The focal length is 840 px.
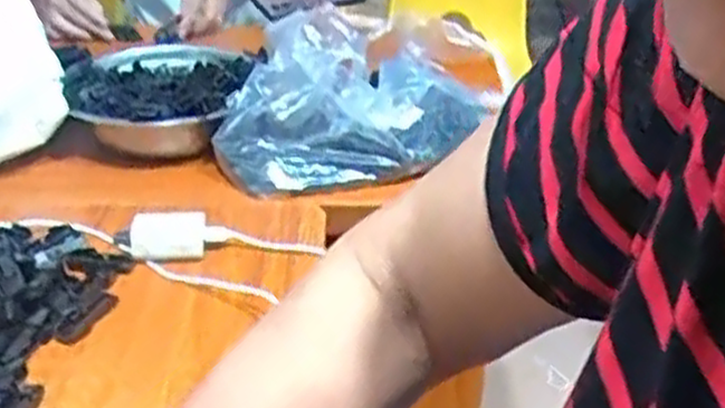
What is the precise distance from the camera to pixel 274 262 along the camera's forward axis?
65.7cm

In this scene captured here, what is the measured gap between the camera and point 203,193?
0.754 meters

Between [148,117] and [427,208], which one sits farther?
[148,117]

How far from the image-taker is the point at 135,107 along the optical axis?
0.761 m

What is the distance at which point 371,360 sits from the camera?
1.133 feet

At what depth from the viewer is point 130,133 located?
30.60 inches

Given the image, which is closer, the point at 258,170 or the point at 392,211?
the point at 392,211

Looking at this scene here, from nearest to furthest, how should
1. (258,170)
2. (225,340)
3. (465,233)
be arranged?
1. (465,233)
2. (225,340)
3. (258,170)

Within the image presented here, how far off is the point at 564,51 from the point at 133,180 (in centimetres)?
56.0

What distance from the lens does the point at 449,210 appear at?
33.1cm

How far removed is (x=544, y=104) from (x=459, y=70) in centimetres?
66.2

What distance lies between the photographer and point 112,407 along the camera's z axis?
517 millimetres

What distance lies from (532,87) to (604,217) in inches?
2.26

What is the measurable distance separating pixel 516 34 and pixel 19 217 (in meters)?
1.789

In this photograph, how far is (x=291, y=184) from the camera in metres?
0.750

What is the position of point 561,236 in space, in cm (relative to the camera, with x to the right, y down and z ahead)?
(6.6, 1.1, 27.8)

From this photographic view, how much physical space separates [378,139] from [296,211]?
0.343ft

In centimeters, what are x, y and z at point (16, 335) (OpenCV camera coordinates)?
(-22.6, 8.6, 55.0)

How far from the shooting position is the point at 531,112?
29.2 cm

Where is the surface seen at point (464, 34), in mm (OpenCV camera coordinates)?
(109, -181, 894)

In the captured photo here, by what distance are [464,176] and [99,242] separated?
0.410 meters

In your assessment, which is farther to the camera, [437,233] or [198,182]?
[198,182]

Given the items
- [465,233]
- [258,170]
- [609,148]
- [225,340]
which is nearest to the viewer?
[609,148]
